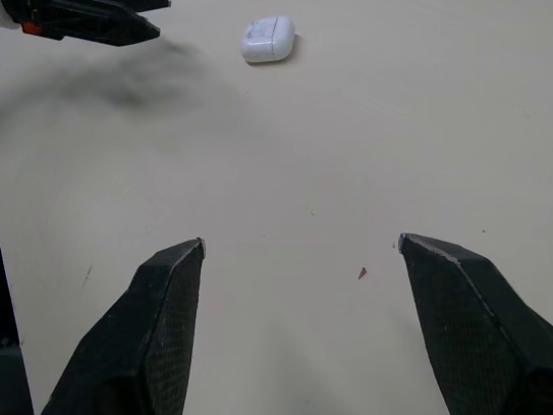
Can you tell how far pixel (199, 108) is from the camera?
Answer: Estimated at 31.5 cm.
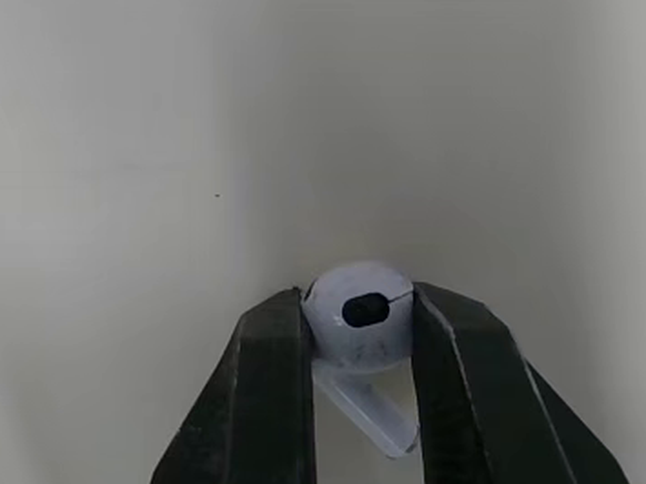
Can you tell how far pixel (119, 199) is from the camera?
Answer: Estimated at 9.6 cm.
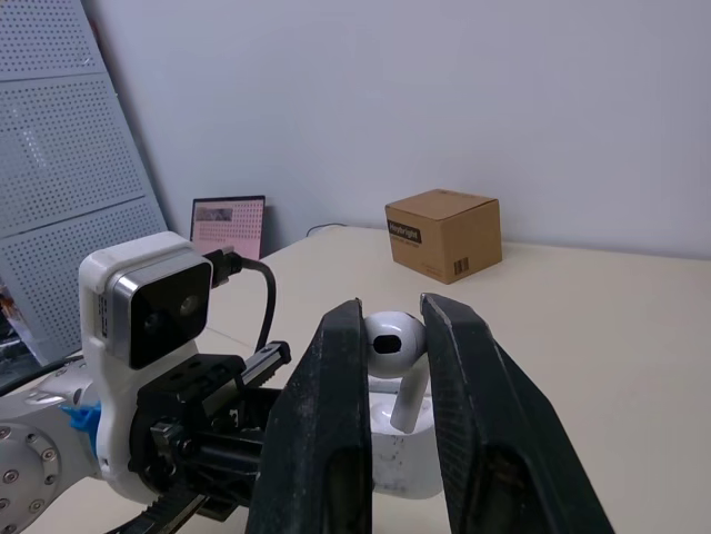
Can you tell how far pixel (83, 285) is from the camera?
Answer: Estimated at 17.6 cm.
